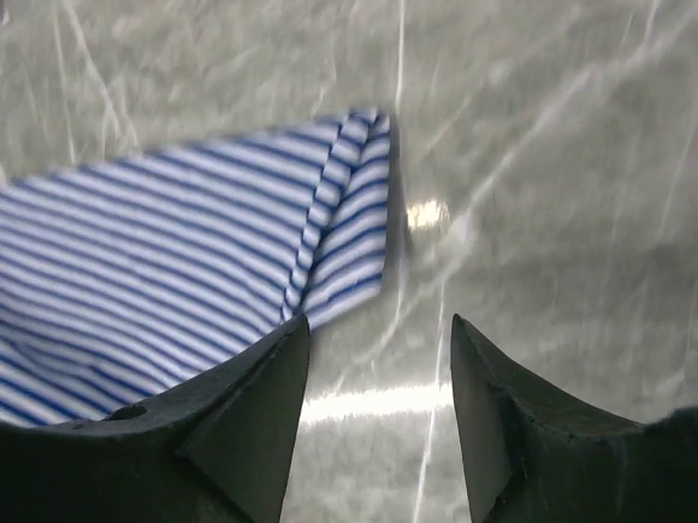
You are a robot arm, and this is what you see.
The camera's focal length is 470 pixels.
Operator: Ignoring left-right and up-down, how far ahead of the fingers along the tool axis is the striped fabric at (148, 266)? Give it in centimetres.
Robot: Approximately 8.8 cm.
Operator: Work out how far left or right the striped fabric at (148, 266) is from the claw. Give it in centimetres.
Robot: It's 13.3 cm to the left.
